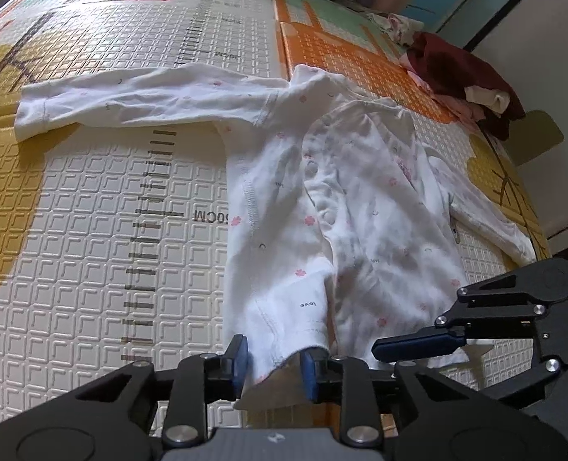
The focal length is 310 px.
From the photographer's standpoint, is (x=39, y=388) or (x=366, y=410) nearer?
(x=366, y=410)

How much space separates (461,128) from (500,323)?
18.70 inches

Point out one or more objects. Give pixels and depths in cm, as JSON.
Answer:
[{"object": "patterned foam play mat", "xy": [66, 245], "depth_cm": 16.2}]

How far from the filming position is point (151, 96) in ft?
0.75

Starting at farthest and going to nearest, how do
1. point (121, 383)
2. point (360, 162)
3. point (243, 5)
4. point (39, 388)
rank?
point (243, 5) > point (360, 162) > point (39, 388) > point (121, 383)

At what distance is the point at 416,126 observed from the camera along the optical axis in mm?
401

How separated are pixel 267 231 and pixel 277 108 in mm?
114

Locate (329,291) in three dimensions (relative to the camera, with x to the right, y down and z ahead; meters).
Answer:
(0.029, 0.037, 0.190)

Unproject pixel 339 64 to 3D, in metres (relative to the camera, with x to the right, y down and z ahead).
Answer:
(0.080, -0.242, 0.400)

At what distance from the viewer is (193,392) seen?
7.0 centimetres

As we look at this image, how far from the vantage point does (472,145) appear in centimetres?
47.6

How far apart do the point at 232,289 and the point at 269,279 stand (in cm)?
2.5

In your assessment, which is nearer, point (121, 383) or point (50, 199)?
point (121, 383)

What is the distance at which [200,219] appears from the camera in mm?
206

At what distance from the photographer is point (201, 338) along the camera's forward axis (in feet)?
0.56

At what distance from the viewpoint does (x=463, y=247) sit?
318 millimetres

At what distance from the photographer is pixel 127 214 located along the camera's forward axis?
0.617 ft

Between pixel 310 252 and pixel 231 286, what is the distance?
0.204ft
